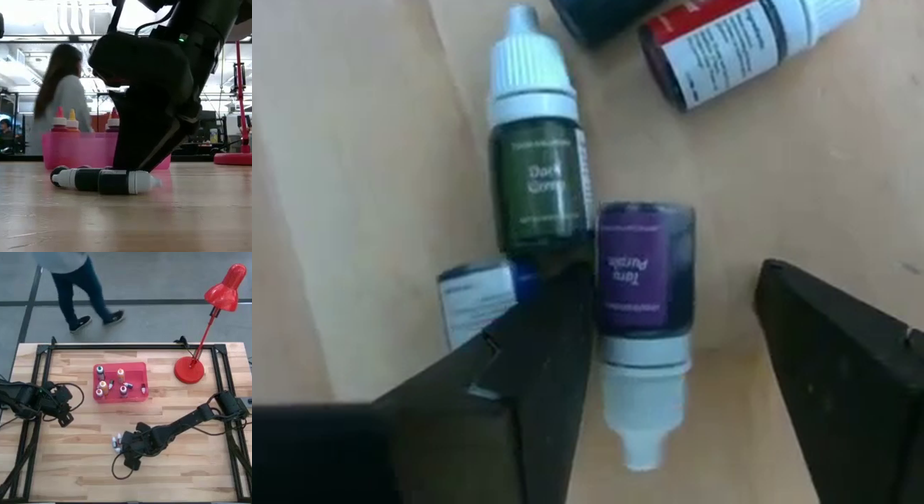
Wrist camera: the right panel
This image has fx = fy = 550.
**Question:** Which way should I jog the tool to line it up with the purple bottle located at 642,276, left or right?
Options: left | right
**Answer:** left

